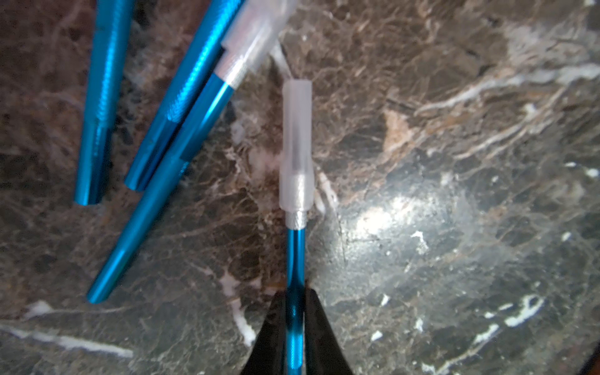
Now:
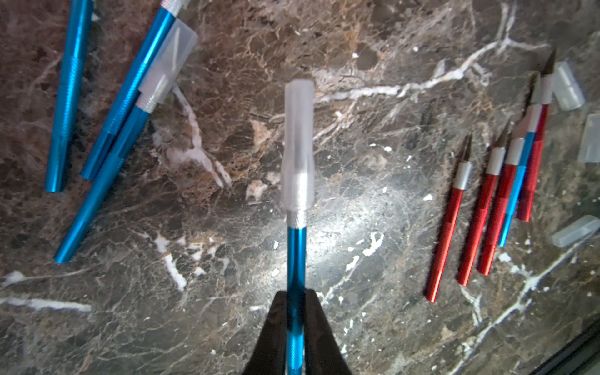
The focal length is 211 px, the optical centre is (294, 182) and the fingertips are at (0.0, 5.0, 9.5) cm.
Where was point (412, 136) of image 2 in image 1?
out of view
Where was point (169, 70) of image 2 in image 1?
[276, 11]
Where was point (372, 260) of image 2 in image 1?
[516, 333]
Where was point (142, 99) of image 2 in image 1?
[227, 61]
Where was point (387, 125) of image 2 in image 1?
out of view
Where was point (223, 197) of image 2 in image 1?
[323, 228]
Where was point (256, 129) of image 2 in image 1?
[390, 127]
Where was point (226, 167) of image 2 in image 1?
[333, 184]
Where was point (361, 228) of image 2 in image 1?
[512, 288]
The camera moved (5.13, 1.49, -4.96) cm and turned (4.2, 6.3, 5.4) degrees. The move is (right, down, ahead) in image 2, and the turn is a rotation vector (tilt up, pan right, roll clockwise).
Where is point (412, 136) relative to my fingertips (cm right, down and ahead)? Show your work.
In image 1: out of view, so can't triangulate
Depth by eye ≈ 16.0 cm
Right of the camera ≈ 9.0 cm
Down from the camera ≈ -3.2 cm
From the fingertips = (right, down, depth) − fingertips = (9.0, -3.2, 16.0) − (0.0, 5.0, 9.5) = (9.0, -8.2, 6.5) cm
Between the fingers? no
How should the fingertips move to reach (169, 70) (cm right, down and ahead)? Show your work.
In image 1: (276, 11)
Lens distortion: small
With the camera's turn undone = (276, 11) rotated by (-4.2, -6.3, -5.4) degrees = (239, 36)
Disparity in x = 239 − 169 = 70 px
Pixels from centre = 239 − 294 = -55 px
Depth = (focal length × move right − pixels from centre × move ahead) ÷ disparity = (211 × 5.13 − (-55) × (-4.96)) ÷ 70 = (1082.43 − 272.8) ÷ 70 = 809.63 ÷ 70 = 11.6 cm
Right of the camera ≈ -6.9 cm
Down from the camera ≈ -5.7 cm
From the fingertips = (right, down, depth) − fingertips = (-6.9, -5.7, 11.6) − (0.0, 5.0, 9.5) = (-6.9, -10.7, 2.1) cm
Between the fingers? no
